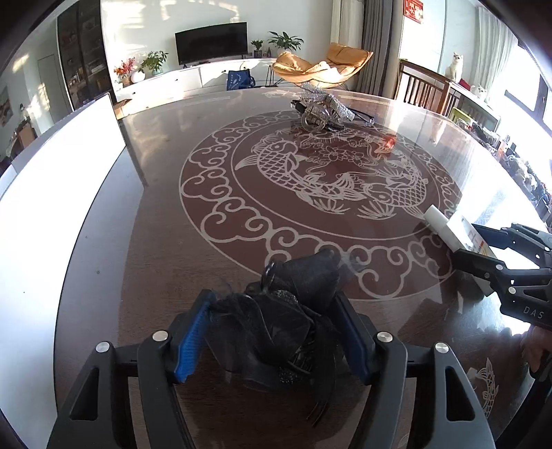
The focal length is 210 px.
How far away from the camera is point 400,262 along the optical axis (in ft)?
0.46

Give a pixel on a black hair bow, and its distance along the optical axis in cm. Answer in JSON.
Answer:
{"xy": [286, 311], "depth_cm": 9.7}

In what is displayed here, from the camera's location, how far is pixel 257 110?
31.8 centimetres

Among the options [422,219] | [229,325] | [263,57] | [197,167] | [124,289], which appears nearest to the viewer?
[229,325]

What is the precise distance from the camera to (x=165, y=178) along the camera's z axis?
0.20m

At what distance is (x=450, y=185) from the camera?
0.687 feet

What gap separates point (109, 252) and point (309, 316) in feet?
0.54

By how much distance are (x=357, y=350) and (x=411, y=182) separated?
216mm

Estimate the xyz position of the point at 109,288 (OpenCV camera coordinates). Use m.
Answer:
(-0.124, 0.037, 0.125)

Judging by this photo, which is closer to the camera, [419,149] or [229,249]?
[229,249]

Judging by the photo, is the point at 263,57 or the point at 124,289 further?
the point at 263,57

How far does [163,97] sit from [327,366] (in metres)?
3.02

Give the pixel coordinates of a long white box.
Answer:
[52,214]

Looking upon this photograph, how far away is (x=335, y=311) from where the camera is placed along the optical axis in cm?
9.7

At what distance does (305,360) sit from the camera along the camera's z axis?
0.09 metres

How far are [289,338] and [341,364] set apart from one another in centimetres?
3.9

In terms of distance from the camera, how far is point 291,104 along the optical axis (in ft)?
1.11

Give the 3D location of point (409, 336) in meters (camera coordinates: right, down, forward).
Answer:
(0.090, 0.063, 0.107)

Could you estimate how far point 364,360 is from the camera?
6.4 centimetres
